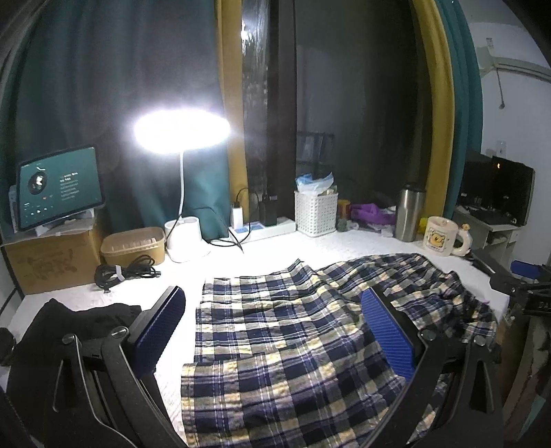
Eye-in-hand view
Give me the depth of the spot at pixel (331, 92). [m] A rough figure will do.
~0.58 m

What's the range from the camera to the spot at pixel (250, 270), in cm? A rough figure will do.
~43 cm

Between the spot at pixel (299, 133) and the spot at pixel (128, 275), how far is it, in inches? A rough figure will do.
~24 in

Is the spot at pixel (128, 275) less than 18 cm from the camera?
no

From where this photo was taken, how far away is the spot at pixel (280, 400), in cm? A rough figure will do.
~15 cm

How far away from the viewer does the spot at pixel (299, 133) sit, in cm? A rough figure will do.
~60 cm

